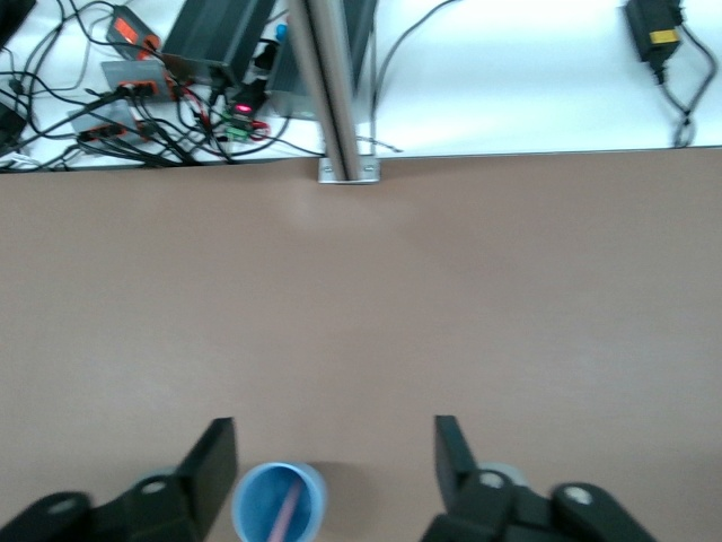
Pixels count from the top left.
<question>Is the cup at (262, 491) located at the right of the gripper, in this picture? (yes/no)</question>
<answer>No.</answer>
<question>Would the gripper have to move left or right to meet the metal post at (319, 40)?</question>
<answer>Left.</answer>
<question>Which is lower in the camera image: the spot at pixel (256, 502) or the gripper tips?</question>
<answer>The spot at pixel (256, 502).</answer>
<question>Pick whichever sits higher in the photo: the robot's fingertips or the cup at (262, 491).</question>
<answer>The robot's fingertips.</answer>
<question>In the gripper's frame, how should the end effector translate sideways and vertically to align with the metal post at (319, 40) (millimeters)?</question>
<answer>Left 24 mm, then up 232 mm.</answer>
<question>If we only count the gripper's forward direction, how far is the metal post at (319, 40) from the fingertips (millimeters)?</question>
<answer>~234 mm.</answer>
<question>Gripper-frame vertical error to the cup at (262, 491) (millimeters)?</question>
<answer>Down 193 mm.</answer>
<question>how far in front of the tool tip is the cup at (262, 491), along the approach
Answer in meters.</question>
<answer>~0.256 m.</answer>
